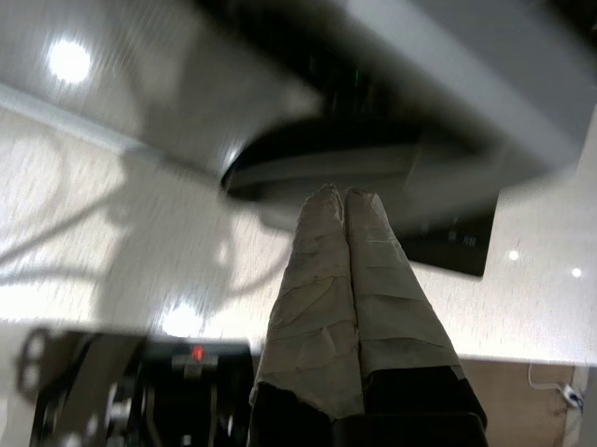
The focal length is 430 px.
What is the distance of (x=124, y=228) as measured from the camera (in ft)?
1.095

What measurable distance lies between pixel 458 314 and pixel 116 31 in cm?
46.9

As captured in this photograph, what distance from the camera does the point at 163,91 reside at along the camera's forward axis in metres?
0.342

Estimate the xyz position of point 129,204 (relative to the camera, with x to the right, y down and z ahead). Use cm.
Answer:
(-13.2, -1.5, 33.5)

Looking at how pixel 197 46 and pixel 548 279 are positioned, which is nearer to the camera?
pixel 197 46

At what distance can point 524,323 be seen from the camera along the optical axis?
0.599 meters

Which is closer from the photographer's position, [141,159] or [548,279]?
[141,159]

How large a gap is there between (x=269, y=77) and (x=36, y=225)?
0.218 metres

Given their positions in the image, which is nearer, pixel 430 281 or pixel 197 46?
pixel 197 46

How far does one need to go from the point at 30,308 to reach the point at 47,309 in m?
0.011

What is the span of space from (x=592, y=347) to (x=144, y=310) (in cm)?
71.8

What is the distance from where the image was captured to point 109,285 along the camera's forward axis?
330 mm

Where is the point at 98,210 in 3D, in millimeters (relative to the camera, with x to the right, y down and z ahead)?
(-152, -10, 324)

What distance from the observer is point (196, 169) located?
0.359 meters

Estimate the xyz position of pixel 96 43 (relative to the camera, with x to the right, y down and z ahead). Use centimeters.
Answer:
(-14.9, -13.3, 31.7)

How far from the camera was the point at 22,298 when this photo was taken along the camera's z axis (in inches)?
11.93

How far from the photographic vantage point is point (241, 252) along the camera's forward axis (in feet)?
1.253

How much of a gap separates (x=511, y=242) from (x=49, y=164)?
54.5 centimetres

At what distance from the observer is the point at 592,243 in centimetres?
68.8

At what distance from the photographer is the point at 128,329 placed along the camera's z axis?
33.8 cm

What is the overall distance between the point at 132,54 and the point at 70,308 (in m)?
0.198
